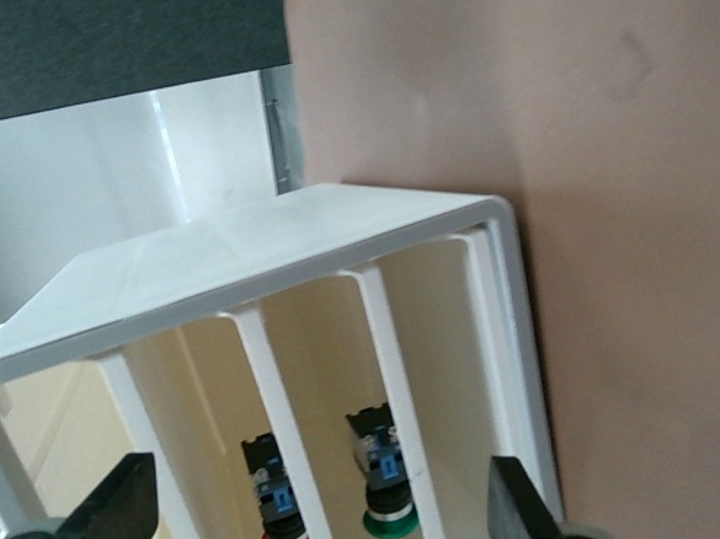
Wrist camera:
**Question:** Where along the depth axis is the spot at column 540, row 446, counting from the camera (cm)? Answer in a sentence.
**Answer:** It's about 34.9 centimetres away.

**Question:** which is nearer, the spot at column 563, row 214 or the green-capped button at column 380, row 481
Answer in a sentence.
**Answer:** It looks like the spot at column 563, row 214 is nearer.

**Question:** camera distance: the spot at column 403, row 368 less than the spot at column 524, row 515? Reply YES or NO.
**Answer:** NO

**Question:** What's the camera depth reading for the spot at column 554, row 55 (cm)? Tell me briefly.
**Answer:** 25.9 centimetres from the camera.

